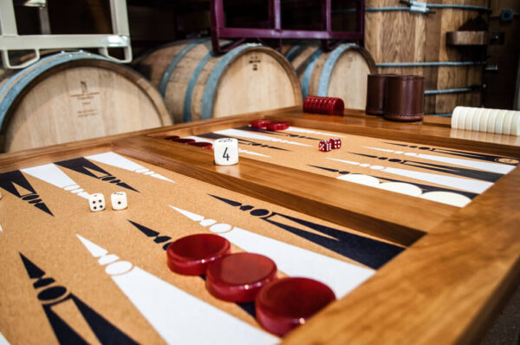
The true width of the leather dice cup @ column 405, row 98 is 7.5cm.
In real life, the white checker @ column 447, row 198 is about 5.1cm long.
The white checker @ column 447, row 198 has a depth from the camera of 62.2cm.
